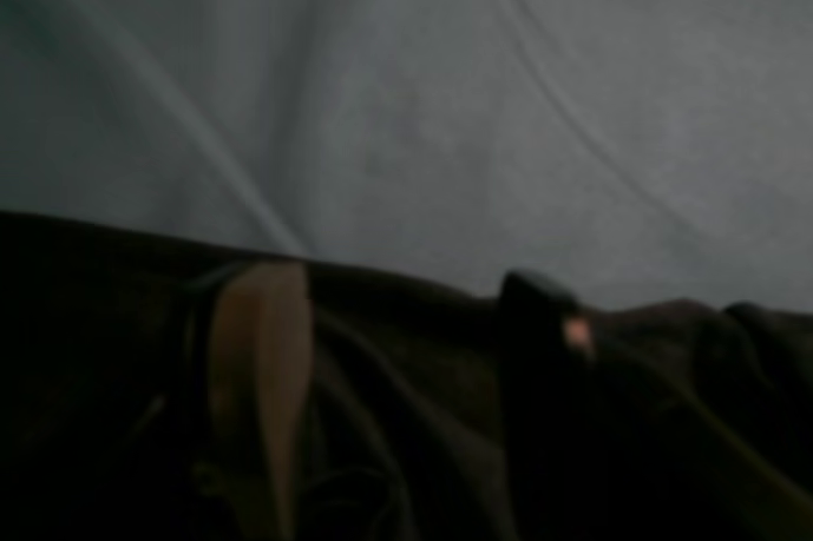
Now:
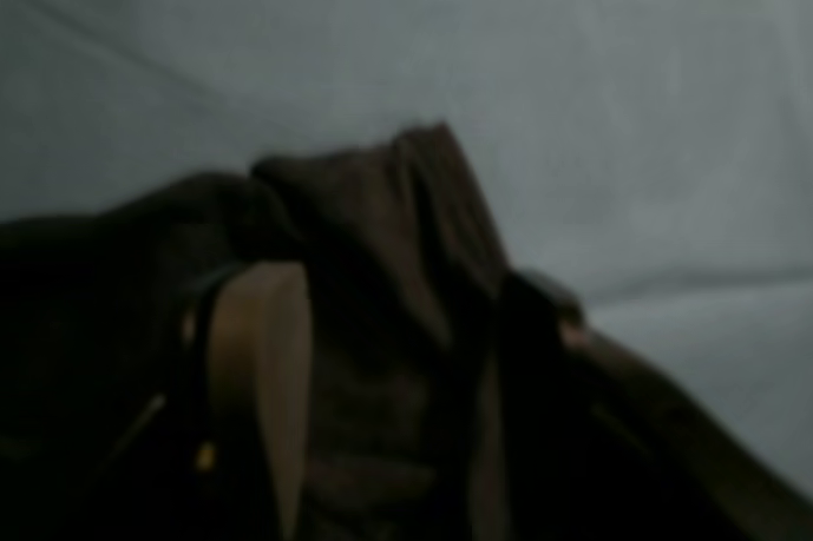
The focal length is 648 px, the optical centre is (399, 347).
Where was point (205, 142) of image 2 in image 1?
[677, 272]
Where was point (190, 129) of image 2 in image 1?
[667, 258]
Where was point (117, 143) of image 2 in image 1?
[610, 254]
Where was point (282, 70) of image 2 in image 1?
[750, 229]
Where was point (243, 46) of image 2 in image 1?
[723, 202]
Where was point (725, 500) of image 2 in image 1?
on the gripper
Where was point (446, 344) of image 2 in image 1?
out of view
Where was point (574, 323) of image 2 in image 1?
on the gripper
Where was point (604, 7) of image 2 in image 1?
out of view
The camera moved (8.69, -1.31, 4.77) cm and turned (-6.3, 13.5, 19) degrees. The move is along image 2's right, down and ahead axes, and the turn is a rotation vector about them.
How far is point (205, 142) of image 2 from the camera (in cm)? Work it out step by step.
In image 1: (677, 272)
Lens distortion: small
With the camera's turn undone = (677, 272) rotated by (6.3, -13.5, -19) degrees = (469, 147)
Disparity in x = 469 - 205 = 264 px
Pixels from centre = 469 - 399 = 70 px
Depth = (focal length · move right - pixels from centre · move ahead) / disparity = (648 · 8.69 - 70 · 4.77) / 264 = (5631.12 - 333.9) / 264 = 5297.22 / 264 = 20.1 cm
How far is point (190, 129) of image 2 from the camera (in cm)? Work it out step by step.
In image 1: (667, 258)
Lens distortion: small
With the camera's turn undone = (667, 258) rotated by (6.3, -13.5, -19) degrees = (456, 137)
Disparity in x = 456 - 190 = 266 px
Pixels from centre = 456 - 399 = 57 px
Depth = (focal length · move right - pixels from centre · move ahead) / disparity = (648 · 8.69 - 57 · 4.77) / 266 = (5631.12 - 271.89) / 266 = 5359.23 / 266 = 20.1 cm
